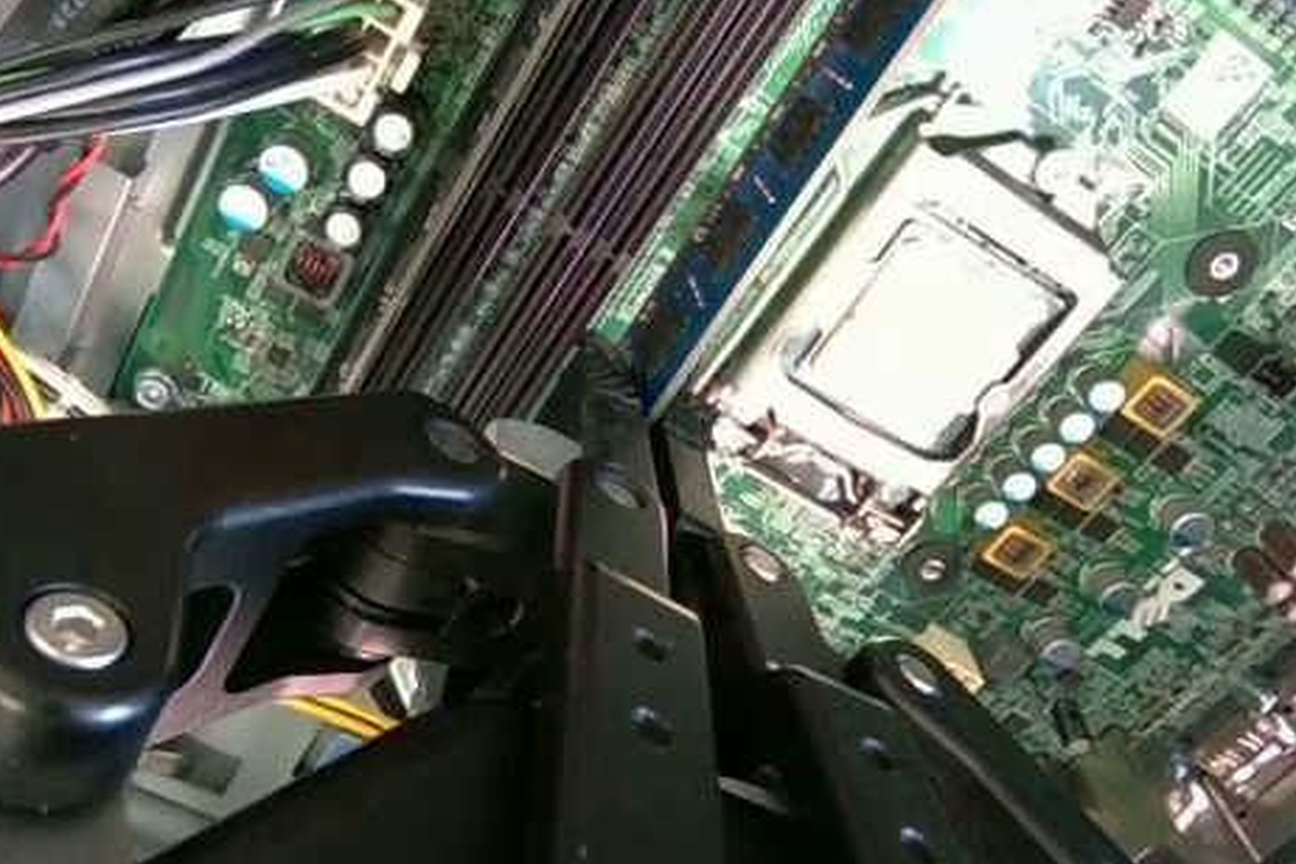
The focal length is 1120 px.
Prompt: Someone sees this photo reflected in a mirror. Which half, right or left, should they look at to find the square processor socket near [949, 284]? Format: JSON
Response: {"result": "left"}

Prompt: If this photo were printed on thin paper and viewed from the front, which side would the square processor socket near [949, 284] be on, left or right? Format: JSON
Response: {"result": "right"}

